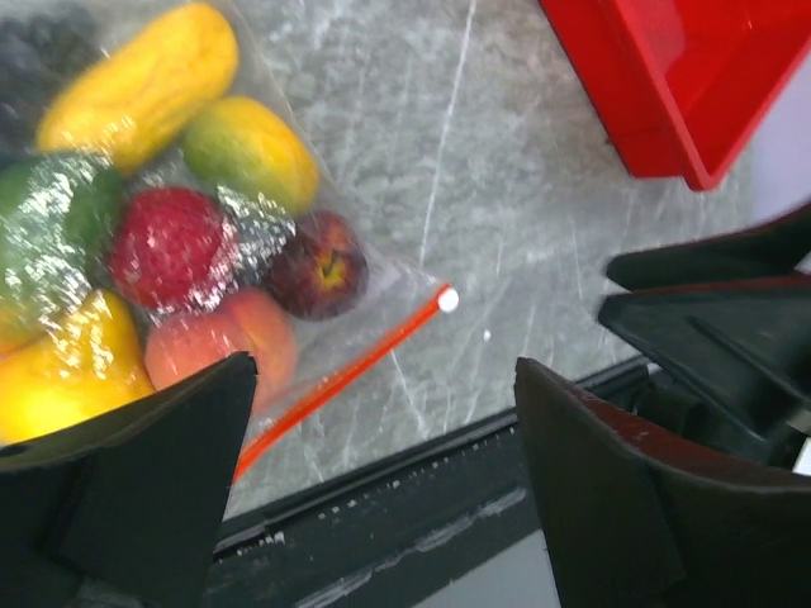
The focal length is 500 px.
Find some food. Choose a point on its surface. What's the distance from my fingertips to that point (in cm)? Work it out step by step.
Where the fingertips would meet: at (383, 366), depth ≈ 14.9 cm
Food: at (317, 279), depth ≈ 27.4 cm
Forward = object depth - fingertip depth = 27.4 - 14.9 = 12.5 cm
Right of the fingertips ≈ -4.2 cm
Down from the fingertips ≈ -3.3 cm
Distance = sqrt(forward^2 + right^2 + down^2) = sqrt(12.5^2 + (-4.2)^2 + (-3.3)^2) = 13.6 cm
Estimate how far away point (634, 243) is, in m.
0.51
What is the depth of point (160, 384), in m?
0.24
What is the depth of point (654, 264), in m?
0.26
